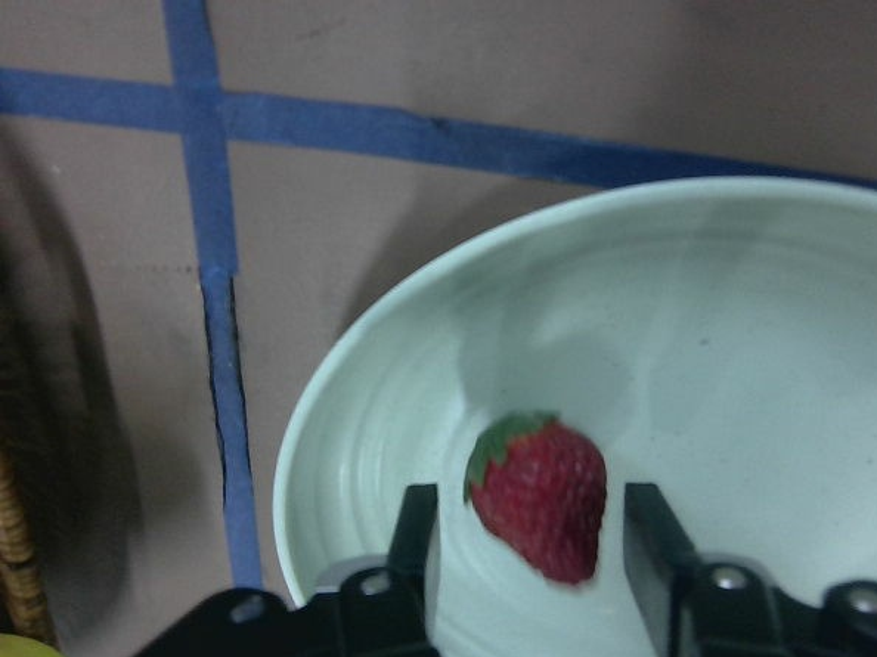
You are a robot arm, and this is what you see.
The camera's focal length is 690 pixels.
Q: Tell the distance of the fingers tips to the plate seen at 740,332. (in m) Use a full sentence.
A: The distance from the fingertips to the plate seen at 740,332 is 0.062 meters.
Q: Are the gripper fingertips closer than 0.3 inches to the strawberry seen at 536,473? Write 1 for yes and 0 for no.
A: 0
